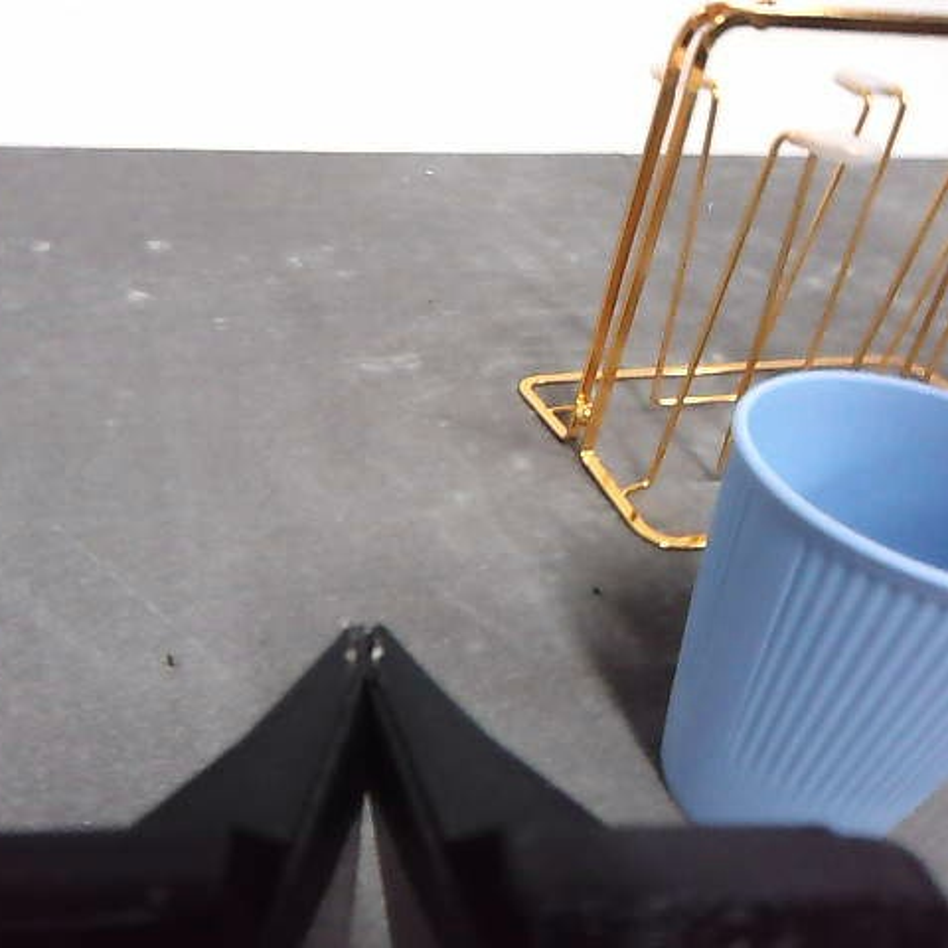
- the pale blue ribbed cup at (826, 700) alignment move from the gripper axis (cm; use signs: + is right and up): 9.8, -4.0
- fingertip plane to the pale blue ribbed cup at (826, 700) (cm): 4.8
